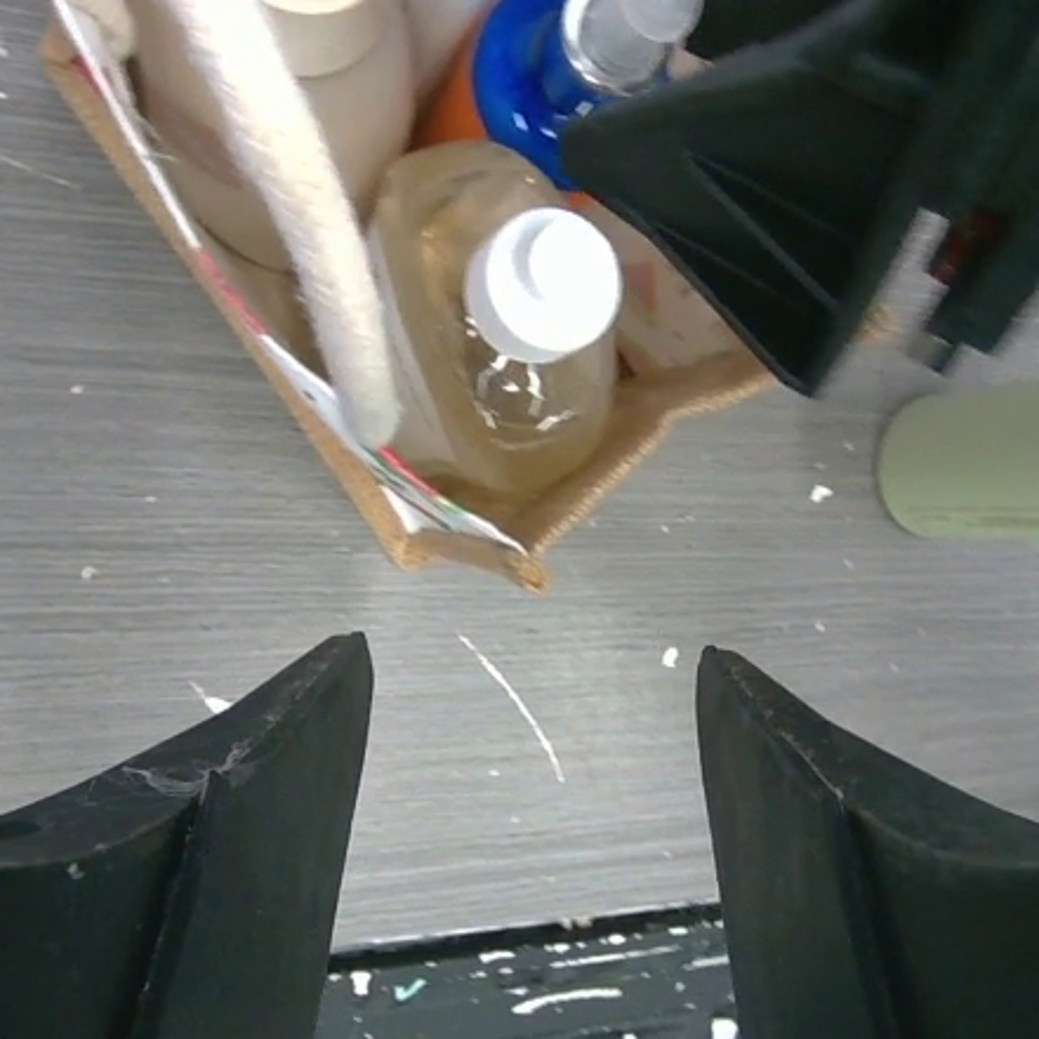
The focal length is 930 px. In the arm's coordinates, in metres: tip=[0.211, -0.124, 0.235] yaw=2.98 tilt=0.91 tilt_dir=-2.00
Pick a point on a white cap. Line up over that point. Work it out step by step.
White cap: at (540, 281)
Where the gripper would land: (347, 586)
Error right in the image ≈ 0.015 m
Error up in the image ≈ 0.072 m
Image right, in the arm's axes = (cos(yaw), sin(yaw)) = (cos(2.98), sin(2.98)) = (-0.987, 0.161)
Image up, in the arm's axes = (-sin(yaw), cos(yaw)) = (-0.161, -0.987)
Move = error right * image right + error up * image up = 0.015 * (-0.987, 0.161) + 0.072 * (-0.161, -0.987) = (-0.026, -0.069) m
Goal = tip + move = (0.211, -0.124) + (-0.026, -0.069) = (0.185, -0.193) m
Distance to move = sqrt((-0.026)^2 + (-0.069)^2) = 0.074 m
Already lined up (within 0.02 m)? 0.074 >= 0.02, so no
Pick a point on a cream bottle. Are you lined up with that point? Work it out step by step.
Cream bottle: at (342, 34)
Where the gripper would land: (347, 586)
Error right in the image ≈ -0.024 m
Error up in the image ≈ 0.132 m
Image right, in the arm's axes = (cos(yaw), sin(yaw)) = (cos(2.98), sin(2.98)) = (-0.987, 0.161)
Image up, in the arm's axes = (-sin(yaw), cos(yaw)) = (-0.161, -0.987)
Move = error right * image right + error up * image up = -0.024 * (-0.987, 0.161) + 0.132 * (-0.161, -0.987) = (0.002, -0.134) m
Goal = tip + move = (0.211, -0.124) + (0.002, -0.134) = (0.213, -0.258) m
Distance to move = sqrt(0.002^2 + (-0.134)^2) = 0.134 m
Lined up (within 0.02 m)? 0.134 >= 0.02, so no
